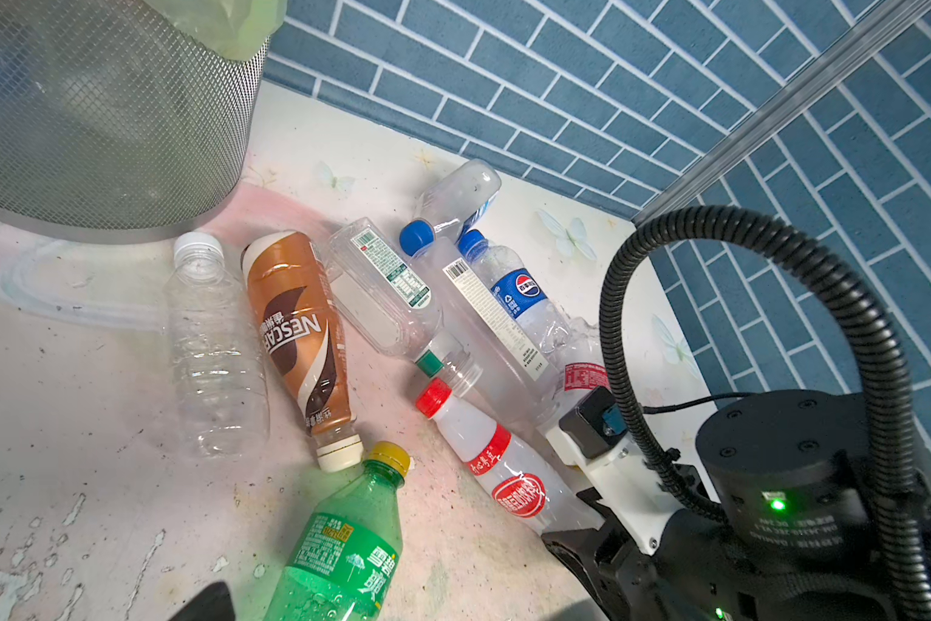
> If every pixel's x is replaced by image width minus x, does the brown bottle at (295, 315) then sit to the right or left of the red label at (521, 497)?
right
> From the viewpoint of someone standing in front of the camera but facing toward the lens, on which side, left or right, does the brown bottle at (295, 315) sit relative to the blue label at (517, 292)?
right
